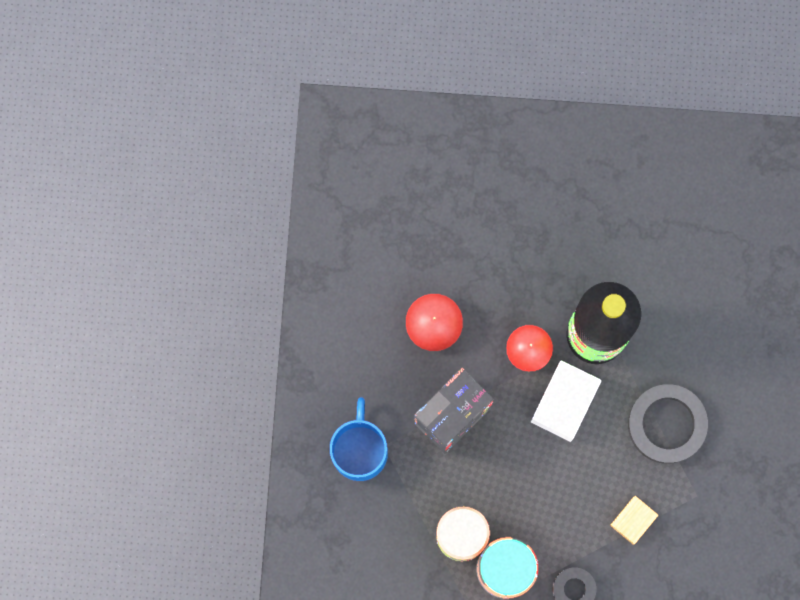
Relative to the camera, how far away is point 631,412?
327.4 cm

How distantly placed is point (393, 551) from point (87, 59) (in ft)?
3.972

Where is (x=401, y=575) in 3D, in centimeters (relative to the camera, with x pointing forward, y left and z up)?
(326.8, -0.2, -40.1)

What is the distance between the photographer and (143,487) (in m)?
3.894

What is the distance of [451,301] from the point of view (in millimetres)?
3268

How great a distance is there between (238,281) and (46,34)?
0.566m

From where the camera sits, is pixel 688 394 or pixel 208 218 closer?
pixel 688 394

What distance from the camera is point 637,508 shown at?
3255 mm

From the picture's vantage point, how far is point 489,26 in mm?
4005

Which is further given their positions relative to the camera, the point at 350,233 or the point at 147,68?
the point at 147,68

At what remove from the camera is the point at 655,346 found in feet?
10.866

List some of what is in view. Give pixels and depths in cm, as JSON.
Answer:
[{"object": "can", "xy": [462, 533], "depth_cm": 316.6}, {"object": "mug", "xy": [359, 448], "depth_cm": 329.1}]

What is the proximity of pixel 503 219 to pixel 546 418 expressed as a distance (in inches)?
12.31

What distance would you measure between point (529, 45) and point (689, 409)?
96.3 cm

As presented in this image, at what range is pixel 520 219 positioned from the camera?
10.961 ft

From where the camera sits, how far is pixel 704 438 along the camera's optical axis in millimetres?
3268

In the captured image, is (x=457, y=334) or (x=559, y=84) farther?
(x=559, y=84)

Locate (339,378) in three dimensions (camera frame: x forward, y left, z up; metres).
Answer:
(3.310, 0.089, -0.116)
